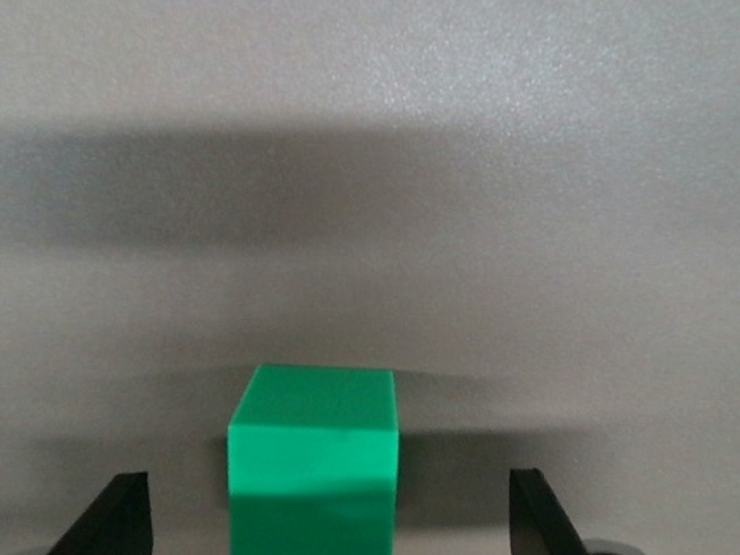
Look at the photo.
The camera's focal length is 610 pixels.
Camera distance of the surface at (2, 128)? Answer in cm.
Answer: 14.0
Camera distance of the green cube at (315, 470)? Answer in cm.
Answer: 12.7
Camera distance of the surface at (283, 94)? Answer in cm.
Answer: 13.9
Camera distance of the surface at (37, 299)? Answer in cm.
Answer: 15.0
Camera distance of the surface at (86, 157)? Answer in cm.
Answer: 14.2
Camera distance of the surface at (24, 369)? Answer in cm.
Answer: 15.4
